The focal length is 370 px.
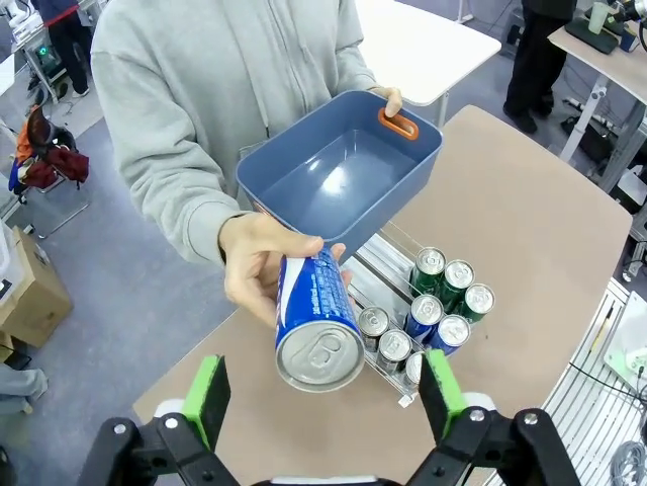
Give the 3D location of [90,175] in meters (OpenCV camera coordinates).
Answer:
(-1.739, -0.518, 2.264)

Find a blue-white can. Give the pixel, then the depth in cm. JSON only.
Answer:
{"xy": [317, 322], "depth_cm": 20.5}

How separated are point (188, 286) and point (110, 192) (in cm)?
102.0

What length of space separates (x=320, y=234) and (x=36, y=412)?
82.24 inches

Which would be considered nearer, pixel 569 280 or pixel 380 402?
pixel 380 402

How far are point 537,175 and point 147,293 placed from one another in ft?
5.949

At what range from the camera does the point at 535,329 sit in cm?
65.1

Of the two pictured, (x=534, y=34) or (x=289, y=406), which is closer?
(x=289, y=406)

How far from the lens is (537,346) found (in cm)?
63.4

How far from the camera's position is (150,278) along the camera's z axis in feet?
5.888

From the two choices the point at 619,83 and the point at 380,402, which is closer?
the point at 380,402

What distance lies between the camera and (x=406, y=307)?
27.62 inches

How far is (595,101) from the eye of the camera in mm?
1277

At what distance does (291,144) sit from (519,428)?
1.723 feet

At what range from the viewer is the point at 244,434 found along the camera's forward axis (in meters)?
0.612

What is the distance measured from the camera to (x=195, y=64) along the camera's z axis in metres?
0.453

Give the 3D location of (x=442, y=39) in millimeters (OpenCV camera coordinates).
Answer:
(442, -778, 1178)

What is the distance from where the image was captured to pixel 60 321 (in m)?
1.685
